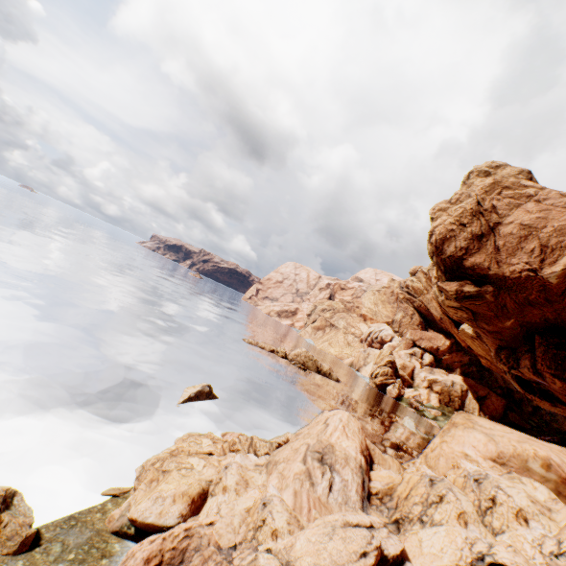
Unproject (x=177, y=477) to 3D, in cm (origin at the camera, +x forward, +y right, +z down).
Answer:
(989, -329, 610)

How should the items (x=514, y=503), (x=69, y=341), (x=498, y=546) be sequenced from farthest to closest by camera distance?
(x=69, y=341) → (x=514, y=503) → (x=498, y=546)

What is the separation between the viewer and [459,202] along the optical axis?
40.4 m

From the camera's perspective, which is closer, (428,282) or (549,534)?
(549,534)

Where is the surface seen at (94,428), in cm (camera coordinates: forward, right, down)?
(1417, -845, 652)

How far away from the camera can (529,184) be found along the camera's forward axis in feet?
110

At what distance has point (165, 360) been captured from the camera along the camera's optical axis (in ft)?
85.9

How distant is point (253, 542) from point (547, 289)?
113 ft

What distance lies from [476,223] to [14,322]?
43961mm

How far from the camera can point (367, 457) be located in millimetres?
10222

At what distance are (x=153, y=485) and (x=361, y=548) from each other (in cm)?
714

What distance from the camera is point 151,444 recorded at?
14834mm

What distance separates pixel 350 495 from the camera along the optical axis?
337 inches

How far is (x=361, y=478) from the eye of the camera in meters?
9.00

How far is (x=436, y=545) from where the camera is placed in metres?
7.18

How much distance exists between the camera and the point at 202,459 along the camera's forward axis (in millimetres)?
11011

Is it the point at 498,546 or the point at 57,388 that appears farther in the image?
the point at 57,388

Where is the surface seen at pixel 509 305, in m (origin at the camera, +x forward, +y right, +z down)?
(33.21, 24.92, 2.48)

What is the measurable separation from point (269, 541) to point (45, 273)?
3932cm

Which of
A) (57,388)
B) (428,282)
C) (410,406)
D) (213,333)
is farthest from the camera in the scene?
(428,282)

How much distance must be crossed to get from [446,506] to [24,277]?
3794 centimetres

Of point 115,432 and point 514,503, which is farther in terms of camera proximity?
point 115,432

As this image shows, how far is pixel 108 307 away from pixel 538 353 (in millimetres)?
48162
